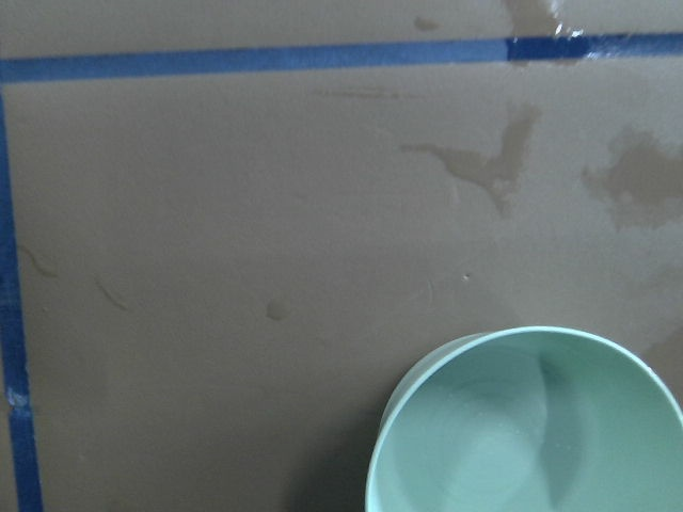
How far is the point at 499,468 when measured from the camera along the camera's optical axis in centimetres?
21.3

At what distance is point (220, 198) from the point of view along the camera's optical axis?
20.2cm

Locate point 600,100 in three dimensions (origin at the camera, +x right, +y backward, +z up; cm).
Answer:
(11.2, -21.4, 6.8)

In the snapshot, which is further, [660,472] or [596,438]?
[596,438]

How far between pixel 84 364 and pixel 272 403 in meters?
0.077

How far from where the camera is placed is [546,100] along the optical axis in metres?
0.212

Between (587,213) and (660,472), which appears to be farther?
(587,213)

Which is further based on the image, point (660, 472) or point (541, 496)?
point (541, 496)

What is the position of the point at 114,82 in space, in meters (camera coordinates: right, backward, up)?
(-0.090, -0.197, 0.070)

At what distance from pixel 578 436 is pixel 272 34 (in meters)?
0.213

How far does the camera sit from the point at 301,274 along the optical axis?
0.206 meters

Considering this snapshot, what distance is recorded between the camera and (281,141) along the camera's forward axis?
20.3 cm

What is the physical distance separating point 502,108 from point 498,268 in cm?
6.8

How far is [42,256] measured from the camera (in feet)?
0.647

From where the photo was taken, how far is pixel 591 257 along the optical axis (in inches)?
8.51

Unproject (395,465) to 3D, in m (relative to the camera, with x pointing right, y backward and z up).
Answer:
(0.022, -0.207, -0.086)

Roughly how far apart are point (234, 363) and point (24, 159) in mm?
116

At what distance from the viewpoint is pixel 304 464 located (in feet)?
0.686

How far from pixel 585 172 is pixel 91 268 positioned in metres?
0.210

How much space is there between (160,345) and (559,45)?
0.210 metres

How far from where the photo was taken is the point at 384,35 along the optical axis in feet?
0.673
